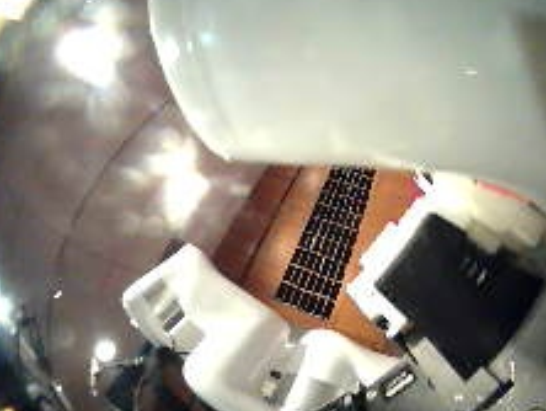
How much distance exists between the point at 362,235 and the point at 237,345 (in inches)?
118.41

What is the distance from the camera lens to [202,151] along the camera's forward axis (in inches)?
100.56

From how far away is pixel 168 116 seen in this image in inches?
77.25

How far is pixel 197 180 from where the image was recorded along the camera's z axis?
8.622 ft

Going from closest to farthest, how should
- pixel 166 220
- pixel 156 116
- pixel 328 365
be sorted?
pixel 328 365 → pixel 156 116 → pixel 166 220

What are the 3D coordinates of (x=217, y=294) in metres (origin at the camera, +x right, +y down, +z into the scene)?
(-0.080, 0.120, 0.245)

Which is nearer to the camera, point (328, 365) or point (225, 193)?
point (328, 365)

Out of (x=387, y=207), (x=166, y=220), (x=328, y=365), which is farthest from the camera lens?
(x=387, y=207)

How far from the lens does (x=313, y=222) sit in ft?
10.258

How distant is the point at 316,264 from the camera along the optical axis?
2770 mm

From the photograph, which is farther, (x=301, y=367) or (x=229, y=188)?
(x=229, y=188)

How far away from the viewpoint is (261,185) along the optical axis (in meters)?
3.763

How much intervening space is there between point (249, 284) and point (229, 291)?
2.902 meters

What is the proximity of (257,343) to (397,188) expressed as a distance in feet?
12.107

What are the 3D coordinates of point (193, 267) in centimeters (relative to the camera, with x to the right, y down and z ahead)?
(-12.8, 9.3, 28.2)

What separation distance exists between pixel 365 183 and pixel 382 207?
1.969 ft

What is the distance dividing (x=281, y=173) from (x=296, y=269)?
192.2cm

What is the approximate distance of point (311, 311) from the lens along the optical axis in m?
2.462

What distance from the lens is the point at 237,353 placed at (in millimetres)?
176

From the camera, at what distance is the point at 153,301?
27.1 centimetres

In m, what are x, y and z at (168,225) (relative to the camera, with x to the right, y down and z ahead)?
(-1.391, 0.242, 2.380)

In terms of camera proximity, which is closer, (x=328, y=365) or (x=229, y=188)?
(x=328, y=365)

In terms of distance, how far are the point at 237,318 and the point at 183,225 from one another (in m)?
2.672
